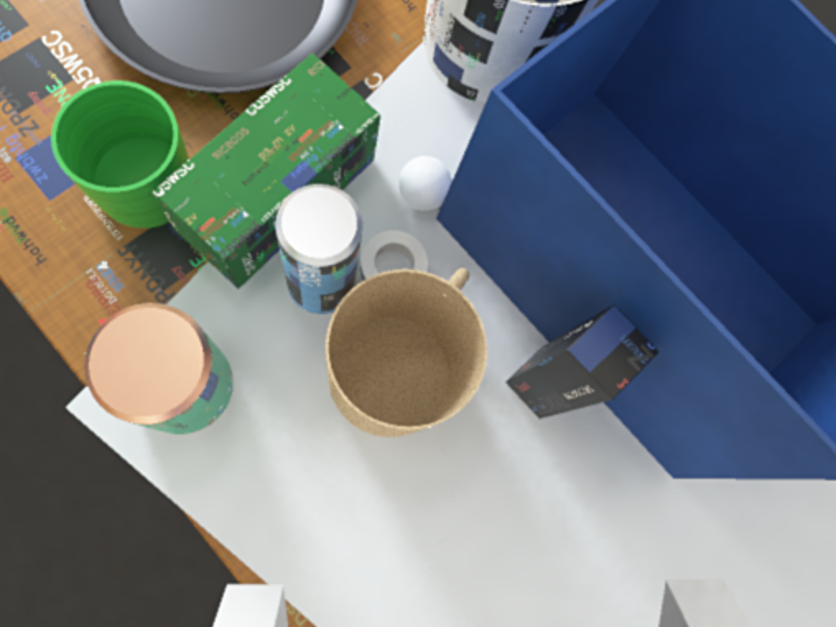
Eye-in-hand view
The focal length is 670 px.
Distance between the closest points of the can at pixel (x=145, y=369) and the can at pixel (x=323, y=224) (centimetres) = 7 cm
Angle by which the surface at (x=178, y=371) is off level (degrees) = 0 degrees
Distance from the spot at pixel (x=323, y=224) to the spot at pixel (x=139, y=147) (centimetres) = 22 cm
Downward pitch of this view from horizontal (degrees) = 74 degrees
